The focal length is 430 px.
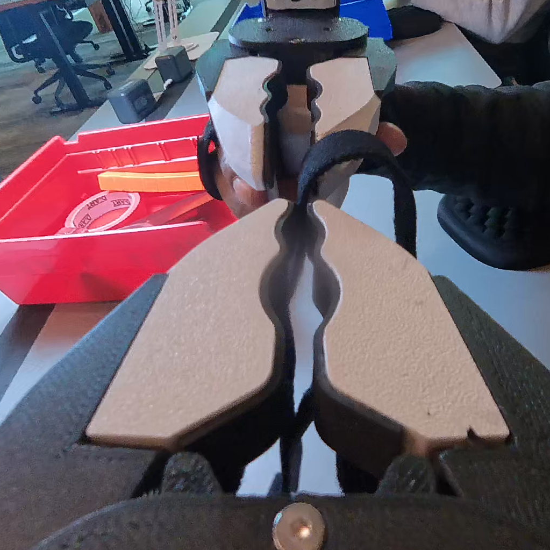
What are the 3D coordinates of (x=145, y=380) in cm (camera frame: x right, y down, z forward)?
(-2.1, 1.7, 7.5)

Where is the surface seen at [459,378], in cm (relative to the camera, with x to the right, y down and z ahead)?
(3.1, 1.7, 7.3)

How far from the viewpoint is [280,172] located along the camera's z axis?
7.79 inches

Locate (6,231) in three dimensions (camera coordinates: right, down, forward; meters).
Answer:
(-0.295, -0.053, 0.493)

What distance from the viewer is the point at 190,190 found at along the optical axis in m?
0.552

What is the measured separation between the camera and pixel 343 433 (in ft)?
0.243

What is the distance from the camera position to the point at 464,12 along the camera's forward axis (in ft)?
2.605

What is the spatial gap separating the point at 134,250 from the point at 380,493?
0.362 meters

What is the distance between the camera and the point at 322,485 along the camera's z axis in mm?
291

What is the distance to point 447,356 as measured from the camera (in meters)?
0.077

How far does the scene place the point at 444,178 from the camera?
0.326 meters

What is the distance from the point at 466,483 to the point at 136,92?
867 mm

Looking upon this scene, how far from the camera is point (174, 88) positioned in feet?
2.975

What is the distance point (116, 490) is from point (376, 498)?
34 mm

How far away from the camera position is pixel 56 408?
72 millimetres
